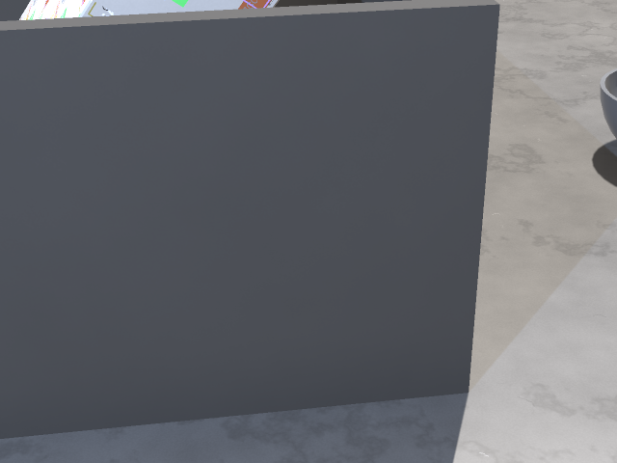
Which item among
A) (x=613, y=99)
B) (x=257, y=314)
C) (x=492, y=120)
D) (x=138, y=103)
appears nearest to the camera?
(x=138, y=103)

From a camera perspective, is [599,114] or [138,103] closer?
[138,103]

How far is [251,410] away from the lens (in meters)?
0.377

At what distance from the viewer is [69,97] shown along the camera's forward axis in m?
0.305

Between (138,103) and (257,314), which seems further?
(257,314)

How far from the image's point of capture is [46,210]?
323 millimetres

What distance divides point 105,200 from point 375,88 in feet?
0.349

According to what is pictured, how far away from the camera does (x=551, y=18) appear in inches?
37.15

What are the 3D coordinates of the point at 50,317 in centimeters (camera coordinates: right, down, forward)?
(-10.0, 3.4, 34.4)

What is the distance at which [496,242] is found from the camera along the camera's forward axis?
20.02 inches

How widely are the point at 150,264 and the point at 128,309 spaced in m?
0.022

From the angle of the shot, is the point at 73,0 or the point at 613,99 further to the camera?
the point at 613,99

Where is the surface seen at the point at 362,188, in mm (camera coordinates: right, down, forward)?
(21, -16, 335)

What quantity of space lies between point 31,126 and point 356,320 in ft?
0.485

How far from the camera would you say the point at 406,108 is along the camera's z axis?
322 mm

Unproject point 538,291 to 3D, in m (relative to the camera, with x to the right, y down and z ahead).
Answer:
(0.120, 0.031, 0.461)

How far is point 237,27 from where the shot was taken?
0.301 meters

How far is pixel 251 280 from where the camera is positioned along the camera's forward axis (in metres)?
0.347

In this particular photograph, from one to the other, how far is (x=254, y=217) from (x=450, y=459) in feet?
0.407

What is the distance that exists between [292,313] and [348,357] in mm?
33

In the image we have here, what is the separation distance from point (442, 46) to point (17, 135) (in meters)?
0.153

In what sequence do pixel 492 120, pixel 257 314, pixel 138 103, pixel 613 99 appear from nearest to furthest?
pixel 138 103 → pixel 257 314 → pixel 613 99 → pixel 492 120

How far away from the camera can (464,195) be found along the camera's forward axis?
342 millimetres
